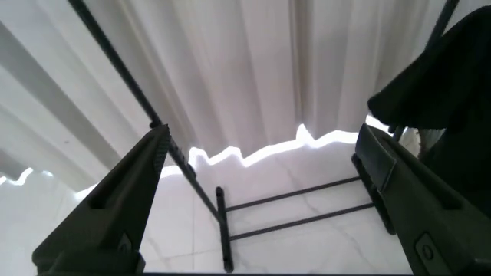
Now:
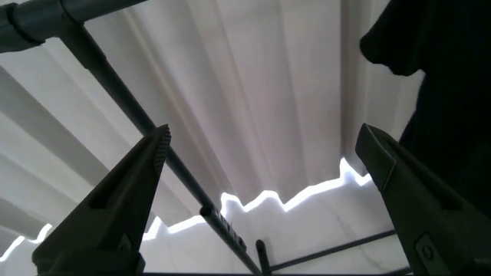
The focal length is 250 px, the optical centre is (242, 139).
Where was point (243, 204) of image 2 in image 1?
[209, 157]
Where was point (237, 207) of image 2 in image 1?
[204, 161]
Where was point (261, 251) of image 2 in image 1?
[219, 196]
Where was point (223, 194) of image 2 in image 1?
[192, 148]
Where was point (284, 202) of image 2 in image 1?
[244, 156]
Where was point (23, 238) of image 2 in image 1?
[5, 179]
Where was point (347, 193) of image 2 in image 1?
[301, 153]
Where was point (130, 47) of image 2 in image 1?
out of view
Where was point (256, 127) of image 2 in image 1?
[220, 84]
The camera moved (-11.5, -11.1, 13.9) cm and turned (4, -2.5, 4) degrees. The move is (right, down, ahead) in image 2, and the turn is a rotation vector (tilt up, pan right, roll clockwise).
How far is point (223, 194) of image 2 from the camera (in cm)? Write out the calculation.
Same point in image 1: (192, 148)
Lens distortion: small
Without the rotation = (192, 148) rotated by (-4, 2.5, -4) degrees = (204, 168)
Parallax in y = 168 - 194 = -26 px
Pixels from centre = 168 - 139 = 29 px
Depth = (focal length × move down - pixels from centre × move ahead) / parallax = (250 × (-11.1) - 29 × 13.9) / (-26) = (-2775 - 403.1) / (-26) = -3178.1 / (-26) = 122.2 cm
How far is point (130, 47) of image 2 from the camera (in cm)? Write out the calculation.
Same point in image 1: out of view, so can't triangulate
Depth ≈ 64.9 cm
